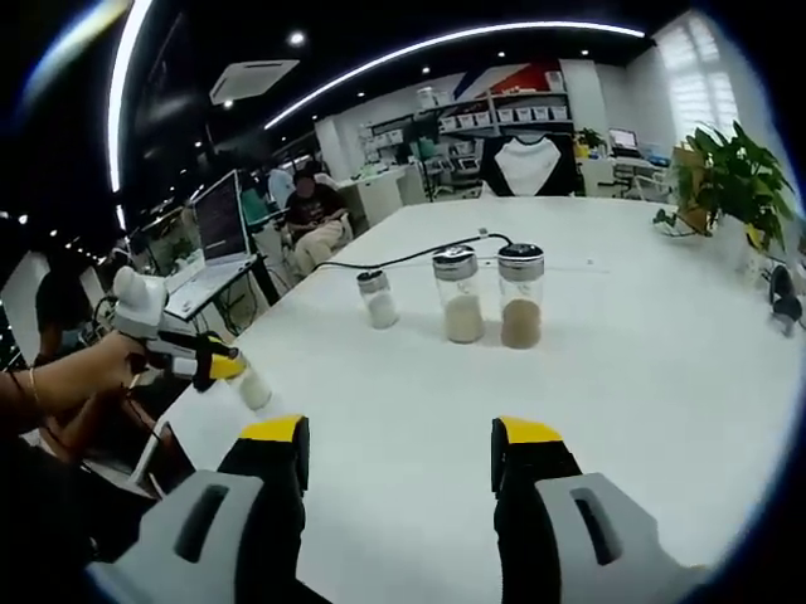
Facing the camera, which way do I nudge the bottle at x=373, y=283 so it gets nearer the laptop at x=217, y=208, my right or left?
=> Right
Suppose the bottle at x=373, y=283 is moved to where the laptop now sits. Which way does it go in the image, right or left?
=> Left
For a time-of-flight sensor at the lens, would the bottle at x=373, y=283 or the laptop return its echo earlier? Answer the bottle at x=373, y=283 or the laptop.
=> The bottle
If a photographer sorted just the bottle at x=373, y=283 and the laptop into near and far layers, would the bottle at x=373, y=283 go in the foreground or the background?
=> The foreground
